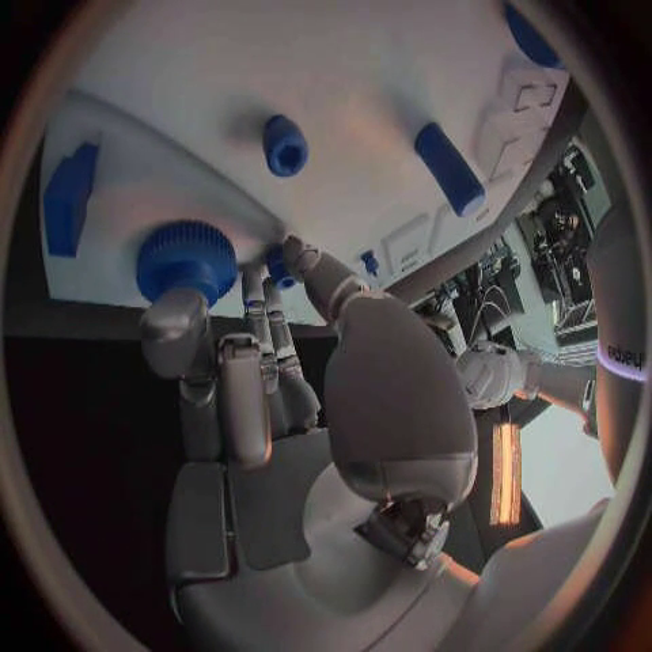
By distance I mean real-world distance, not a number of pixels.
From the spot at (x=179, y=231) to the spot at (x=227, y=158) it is 4.0 cm.
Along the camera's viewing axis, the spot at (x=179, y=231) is 6.9 cm out.
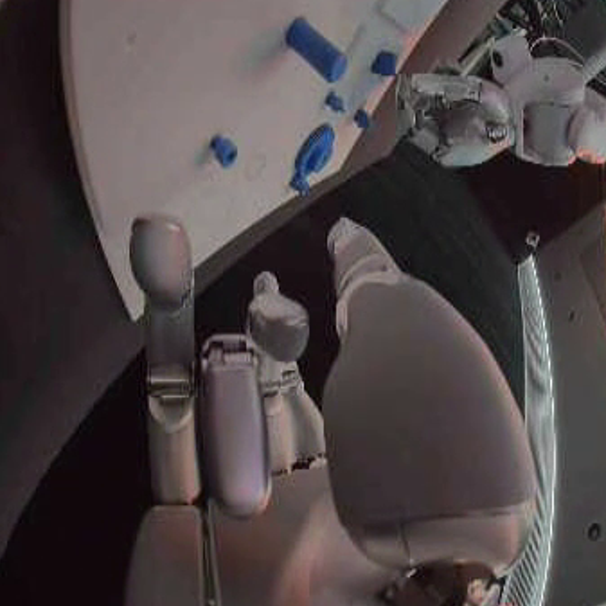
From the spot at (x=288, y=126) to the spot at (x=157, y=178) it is 13.0 cm.
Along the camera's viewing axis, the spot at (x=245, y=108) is 13.8 cm out.
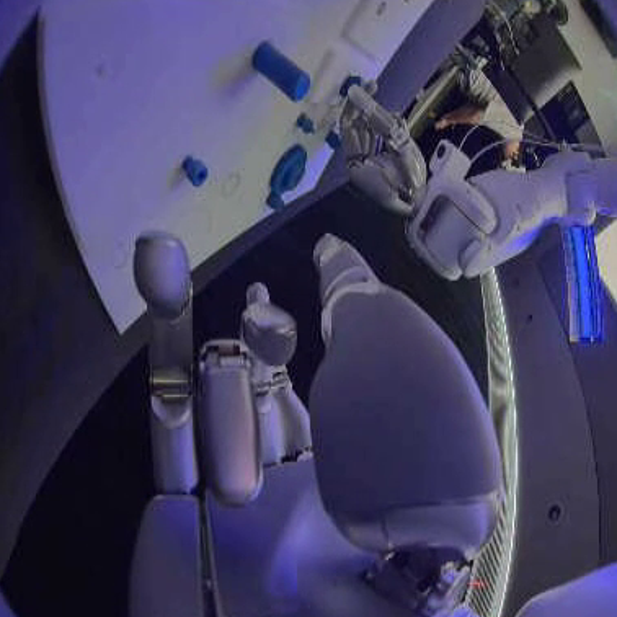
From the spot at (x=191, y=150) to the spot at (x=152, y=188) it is 3.1 cm.
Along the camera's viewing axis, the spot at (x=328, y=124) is 27.7 cm out.
